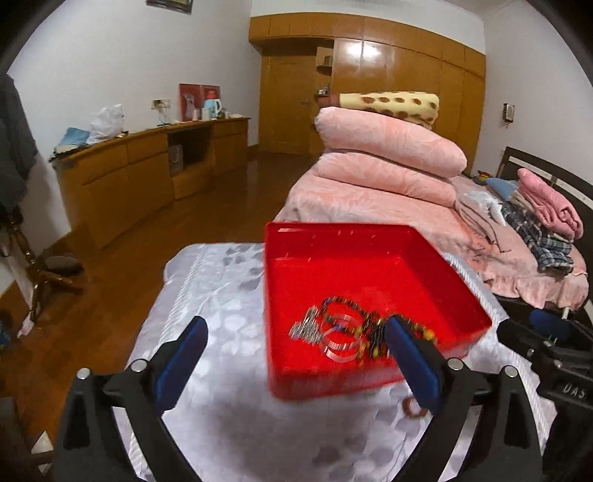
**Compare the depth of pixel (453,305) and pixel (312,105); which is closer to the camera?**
Pixel (453,305)

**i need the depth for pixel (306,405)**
7.0 inches

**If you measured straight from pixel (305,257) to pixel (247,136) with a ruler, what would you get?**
103.9 inches

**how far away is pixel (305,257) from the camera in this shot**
14.4 inches

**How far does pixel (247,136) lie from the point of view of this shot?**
98.2 inches

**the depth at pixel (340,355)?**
8.8 inches

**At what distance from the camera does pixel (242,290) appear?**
11.8 inches

